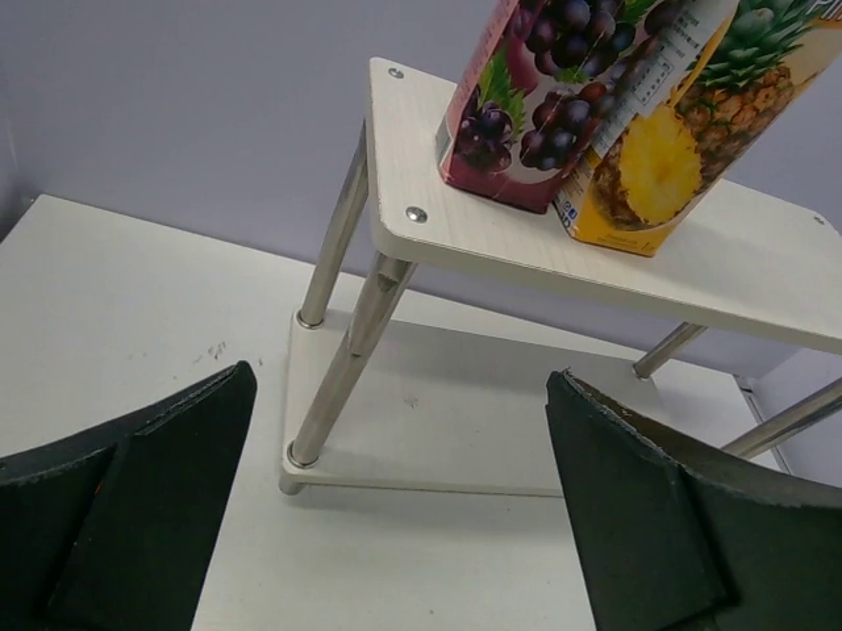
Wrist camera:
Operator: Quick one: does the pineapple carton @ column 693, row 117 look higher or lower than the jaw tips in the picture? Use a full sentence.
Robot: In the picture, the pineapple carton @ column 693, row 117 appears higher than the jaw tips.
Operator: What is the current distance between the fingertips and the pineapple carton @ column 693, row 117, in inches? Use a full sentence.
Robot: The pineapple carton @ column 693, row 117 lies roughly 8.4 in from the fingertips.
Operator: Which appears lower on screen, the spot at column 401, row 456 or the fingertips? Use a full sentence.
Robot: In the image, the spot at column 401, row 456 appears lower than the fingertips.
